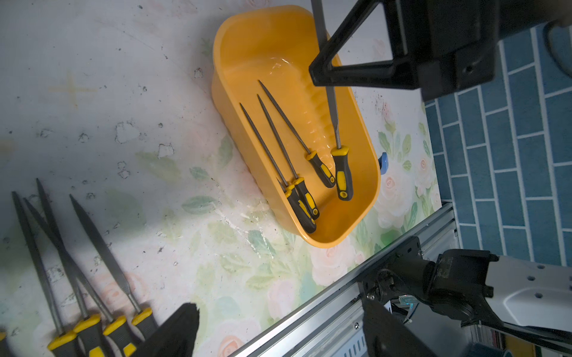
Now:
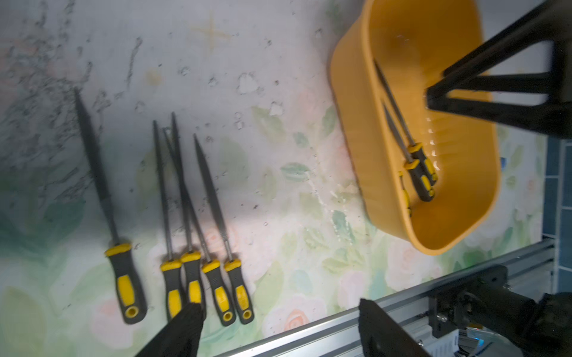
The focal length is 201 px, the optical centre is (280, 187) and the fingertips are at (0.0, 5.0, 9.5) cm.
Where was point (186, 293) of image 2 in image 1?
out of view
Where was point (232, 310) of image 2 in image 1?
out of view
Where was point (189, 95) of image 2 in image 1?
[55, 156]
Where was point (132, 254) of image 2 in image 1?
[9, 342]
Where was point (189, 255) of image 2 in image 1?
[84, 323]
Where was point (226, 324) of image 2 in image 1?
out of view
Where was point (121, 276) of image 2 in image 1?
out of view
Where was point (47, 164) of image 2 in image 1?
out of view
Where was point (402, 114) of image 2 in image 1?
[295, 128]
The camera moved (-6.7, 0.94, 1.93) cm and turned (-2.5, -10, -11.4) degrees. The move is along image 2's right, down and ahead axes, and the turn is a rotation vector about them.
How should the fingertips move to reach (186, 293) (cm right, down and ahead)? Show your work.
Match in image 1: out of view, so can't triangulate
Depth by eye ≈ 17.7 cm
Right of the camera ≈ -8.4 cm
Down from the camera ≈ 8.8 cm
From the fingertips = (right, down, depth) − fingertips = (-8.4, 8.8, 17.7) − (0.0, 5.0, 9.5) = (-8.4, 3.8, 8.2) cm
Between the fingers? no
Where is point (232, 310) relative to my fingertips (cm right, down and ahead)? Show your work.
Match in image 1: out of view, so can't triangulate
Depth by eye ≈ 18.8 cm
Right of the camera ≈ -4.5 cm
Down from the camera ≈ 10.8 cm
From the fingertips = (right, down, depth) − fingertips = (-4.5, 10.8, 18.8) − (0.0, 5.0, 9.5) = (-4.5, 5.8, 9.3) cm
Between the fingers? no
